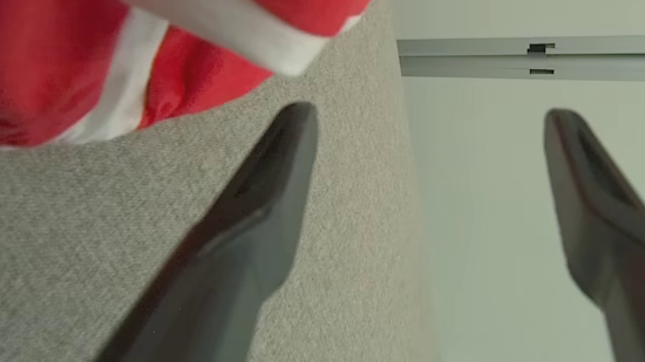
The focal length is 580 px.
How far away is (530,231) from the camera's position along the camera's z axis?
0.92 m

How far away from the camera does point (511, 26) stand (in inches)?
27.43

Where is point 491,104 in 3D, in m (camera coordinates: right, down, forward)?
(0.239, -0.106, 0.786)

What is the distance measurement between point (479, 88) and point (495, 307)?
1.593ft

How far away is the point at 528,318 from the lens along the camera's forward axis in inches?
42.04

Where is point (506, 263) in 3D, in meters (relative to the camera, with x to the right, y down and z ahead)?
(0.317, 0.144, 0.989)

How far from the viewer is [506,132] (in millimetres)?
812

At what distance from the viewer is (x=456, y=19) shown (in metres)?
0.71

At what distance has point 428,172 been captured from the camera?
2.979 ft

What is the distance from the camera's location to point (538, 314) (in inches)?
41.50

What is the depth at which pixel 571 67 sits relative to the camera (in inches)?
27.72

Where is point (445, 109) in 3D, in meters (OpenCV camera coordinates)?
(0.178, -0.103, 0.822)

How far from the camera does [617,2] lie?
0.62 metres
